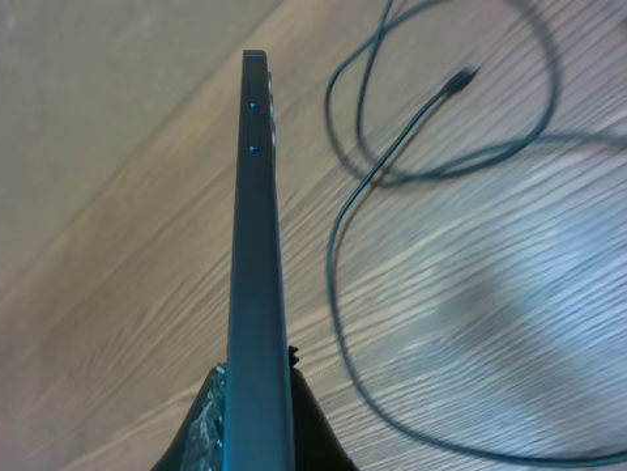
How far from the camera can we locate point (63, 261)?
666 mm

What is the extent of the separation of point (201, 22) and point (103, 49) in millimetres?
125

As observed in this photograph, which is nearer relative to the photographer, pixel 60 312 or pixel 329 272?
pixel 329 272

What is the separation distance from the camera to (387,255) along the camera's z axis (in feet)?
1.19

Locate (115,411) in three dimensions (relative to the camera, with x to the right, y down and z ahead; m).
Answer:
(-0.242, 0.215, 0.495)

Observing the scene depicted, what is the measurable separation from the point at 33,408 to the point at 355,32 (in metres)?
0.68

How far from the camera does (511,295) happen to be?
1.005 feet

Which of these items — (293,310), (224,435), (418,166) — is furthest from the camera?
(293,310)

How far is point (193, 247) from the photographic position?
19.56 inches

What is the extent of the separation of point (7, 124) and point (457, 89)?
54.5 cm

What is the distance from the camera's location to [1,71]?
46.6 centimetres

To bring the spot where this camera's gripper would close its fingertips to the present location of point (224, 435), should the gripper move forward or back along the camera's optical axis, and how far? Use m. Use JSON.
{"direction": "back", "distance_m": 0.034}

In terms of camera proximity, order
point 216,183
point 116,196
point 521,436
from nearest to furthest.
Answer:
point 521,436, point 216,183, point 116,196

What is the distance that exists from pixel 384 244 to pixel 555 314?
0.429 feet

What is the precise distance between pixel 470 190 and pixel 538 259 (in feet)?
0.23

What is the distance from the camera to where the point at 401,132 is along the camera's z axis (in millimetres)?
386

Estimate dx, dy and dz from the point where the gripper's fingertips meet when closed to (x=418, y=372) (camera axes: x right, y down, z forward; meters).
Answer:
(0.087, 0.067, 0.230)

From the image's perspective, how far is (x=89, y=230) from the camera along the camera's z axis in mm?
643

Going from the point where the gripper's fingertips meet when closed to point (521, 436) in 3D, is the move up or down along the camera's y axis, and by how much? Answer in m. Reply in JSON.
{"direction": "down", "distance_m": 0.092}

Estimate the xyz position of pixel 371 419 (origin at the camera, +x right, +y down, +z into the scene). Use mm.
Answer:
(44, 142, 333)

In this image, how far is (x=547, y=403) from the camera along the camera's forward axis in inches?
10.99

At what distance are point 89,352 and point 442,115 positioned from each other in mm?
527

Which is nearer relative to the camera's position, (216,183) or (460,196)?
(460,196)

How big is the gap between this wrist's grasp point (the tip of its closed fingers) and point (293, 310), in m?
0.30

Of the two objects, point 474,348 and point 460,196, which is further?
point 460,196

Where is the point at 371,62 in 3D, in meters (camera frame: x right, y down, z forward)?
(0.057, -0.172, 0.427)

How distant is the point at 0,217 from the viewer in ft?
2.06
